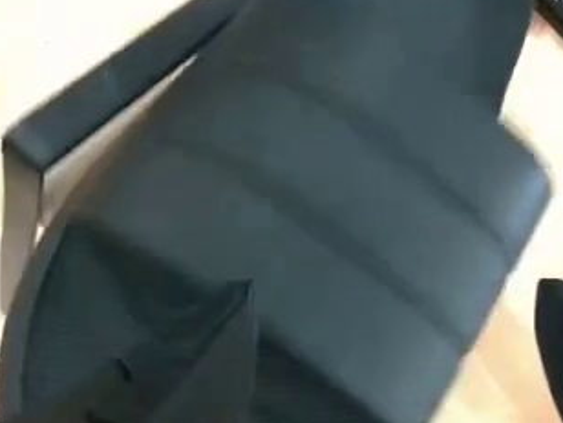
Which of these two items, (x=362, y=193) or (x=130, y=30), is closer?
(x=362, y=193)

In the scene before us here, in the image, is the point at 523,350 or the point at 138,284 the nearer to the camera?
the point at 138,284

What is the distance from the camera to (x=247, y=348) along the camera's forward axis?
0.099 m

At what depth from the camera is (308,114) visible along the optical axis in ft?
0.454

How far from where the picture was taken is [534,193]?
0.147 metres

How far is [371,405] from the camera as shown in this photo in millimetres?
126

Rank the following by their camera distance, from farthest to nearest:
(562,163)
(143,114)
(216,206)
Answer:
(562,163) > (143,114) > (216,206)

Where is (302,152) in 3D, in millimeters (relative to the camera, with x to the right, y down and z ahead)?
(5, -13, 135)

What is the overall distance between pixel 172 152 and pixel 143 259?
0.95 inches

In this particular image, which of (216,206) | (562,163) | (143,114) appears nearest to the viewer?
(216,206)

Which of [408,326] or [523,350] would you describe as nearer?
[408,326]

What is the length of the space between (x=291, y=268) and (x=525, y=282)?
33.1 cm

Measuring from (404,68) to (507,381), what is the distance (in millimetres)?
296

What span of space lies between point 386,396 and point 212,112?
0.242ft

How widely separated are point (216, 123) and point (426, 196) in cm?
5.1

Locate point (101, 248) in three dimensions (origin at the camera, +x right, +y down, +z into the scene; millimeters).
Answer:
(-38, 8, 133)

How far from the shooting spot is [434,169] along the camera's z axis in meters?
0.140

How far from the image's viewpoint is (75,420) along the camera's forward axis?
0.064 metres

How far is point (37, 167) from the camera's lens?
5.56 inches

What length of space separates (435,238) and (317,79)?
0.047 m

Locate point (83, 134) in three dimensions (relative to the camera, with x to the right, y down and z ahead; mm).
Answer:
(-46, -18, 146)

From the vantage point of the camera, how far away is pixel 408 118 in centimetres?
14.2

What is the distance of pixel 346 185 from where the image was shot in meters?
0.135
